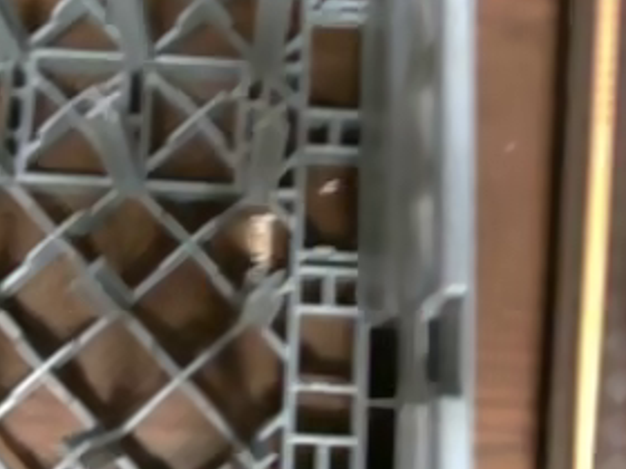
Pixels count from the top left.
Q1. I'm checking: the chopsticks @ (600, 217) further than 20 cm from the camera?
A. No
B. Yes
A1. B.

